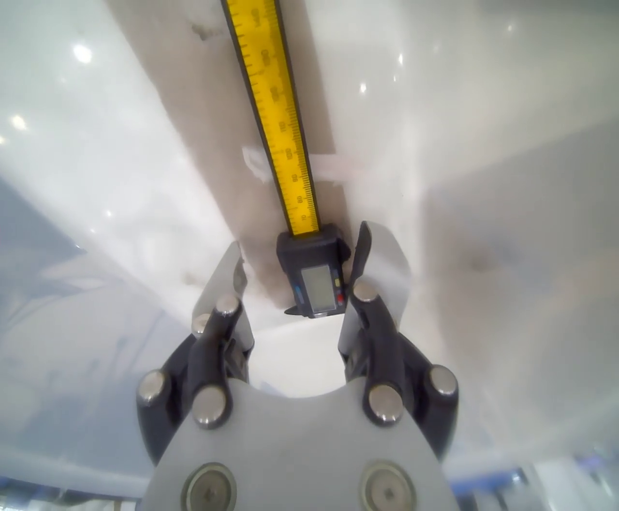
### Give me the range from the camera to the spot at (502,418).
0.226 m or so.

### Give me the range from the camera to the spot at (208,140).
0.091 m or so.

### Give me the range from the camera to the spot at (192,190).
0.105 m or so.

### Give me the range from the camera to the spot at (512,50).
0.075 m or so.

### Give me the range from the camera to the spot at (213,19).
0.067 m or so.

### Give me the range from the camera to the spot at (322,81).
0.080 m or so.

